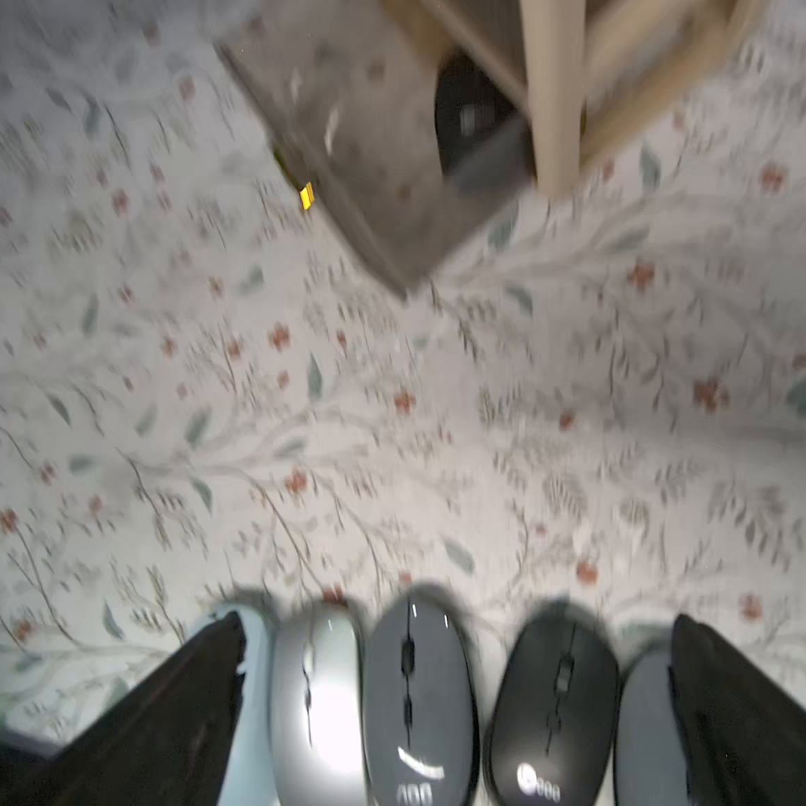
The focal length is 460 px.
Prompt: Please say which way the black mouse at (554, 717) must be moved horizontally for it to be centred in this photo.
Response: left

Prompt: If the black mouse at (554, 717) were picked up and set down at the dark grey mouse at (420, 712), which way would it have moved across the image: left or right?
Response: left

